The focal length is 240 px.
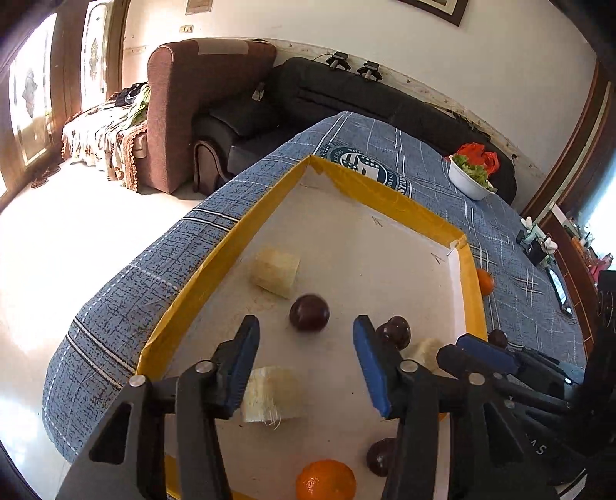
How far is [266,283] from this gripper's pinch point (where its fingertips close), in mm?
52

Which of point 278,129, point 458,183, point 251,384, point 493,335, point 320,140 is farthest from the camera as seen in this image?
point 278,129

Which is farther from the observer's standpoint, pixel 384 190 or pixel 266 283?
pixel 384 190

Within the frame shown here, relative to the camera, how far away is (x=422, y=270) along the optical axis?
0.250 m

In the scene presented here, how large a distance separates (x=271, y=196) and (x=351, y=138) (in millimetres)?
325

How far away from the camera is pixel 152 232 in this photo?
1.071 metres

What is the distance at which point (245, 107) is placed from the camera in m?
1.097

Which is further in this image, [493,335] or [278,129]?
[278,129]

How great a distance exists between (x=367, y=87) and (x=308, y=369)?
1566mm

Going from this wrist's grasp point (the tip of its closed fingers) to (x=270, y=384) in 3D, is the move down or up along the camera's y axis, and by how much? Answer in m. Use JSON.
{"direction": "down", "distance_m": 0.030}

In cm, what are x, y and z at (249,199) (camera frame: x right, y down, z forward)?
(-6.1, -6.3, 23.9)

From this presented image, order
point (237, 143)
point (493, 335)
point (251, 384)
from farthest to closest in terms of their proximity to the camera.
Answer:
point (237, 143) > point (493, 335) > point (251, 384)

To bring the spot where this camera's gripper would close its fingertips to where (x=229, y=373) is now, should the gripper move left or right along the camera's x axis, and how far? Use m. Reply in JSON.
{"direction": "left", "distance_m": 0.027}

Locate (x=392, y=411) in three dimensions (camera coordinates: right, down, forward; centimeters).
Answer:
(2.7, 4.9, 6.0)

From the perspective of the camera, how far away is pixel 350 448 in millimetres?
118

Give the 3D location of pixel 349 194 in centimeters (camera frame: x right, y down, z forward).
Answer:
(5.2, -7.9, 28.4)

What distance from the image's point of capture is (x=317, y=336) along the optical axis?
0.168 m

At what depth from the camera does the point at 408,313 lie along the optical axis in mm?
206

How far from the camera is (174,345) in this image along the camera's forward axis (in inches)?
4.76

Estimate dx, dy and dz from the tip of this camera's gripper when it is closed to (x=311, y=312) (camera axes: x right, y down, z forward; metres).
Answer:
(0.003, 0.002, 0.028)

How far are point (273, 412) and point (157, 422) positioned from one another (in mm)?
60

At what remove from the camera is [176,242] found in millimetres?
180

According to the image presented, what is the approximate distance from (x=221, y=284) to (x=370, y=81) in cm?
159.5

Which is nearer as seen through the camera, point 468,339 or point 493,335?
point 468,339

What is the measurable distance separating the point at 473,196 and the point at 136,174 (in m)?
1.673

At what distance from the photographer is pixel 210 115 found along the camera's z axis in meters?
0.995

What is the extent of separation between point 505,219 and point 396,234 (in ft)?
1.636
